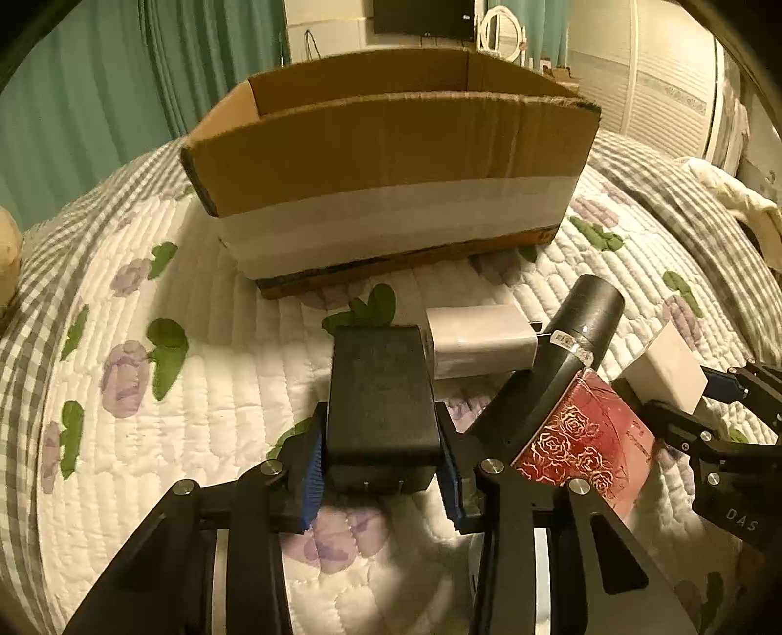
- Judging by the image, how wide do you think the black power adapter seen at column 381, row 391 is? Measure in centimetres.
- 3.6 cm.
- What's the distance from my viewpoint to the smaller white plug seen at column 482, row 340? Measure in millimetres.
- 133 mm.
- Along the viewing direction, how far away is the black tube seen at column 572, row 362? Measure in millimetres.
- 132 mm.
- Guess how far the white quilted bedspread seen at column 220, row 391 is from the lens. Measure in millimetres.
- 137 mm.
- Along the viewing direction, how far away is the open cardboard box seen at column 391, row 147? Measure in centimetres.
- 10.7 cm.
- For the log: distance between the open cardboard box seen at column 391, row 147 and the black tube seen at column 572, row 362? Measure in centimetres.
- 13.5 cm.
